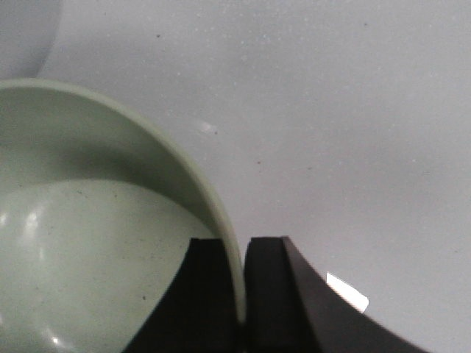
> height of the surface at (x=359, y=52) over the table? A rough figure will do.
It's 0 cm up.
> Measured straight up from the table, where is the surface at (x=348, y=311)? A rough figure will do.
Its height is 8 cm.
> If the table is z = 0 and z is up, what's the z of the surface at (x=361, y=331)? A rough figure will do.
It's 9 cm up.
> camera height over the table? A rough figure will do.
The camera is at 16 cm.
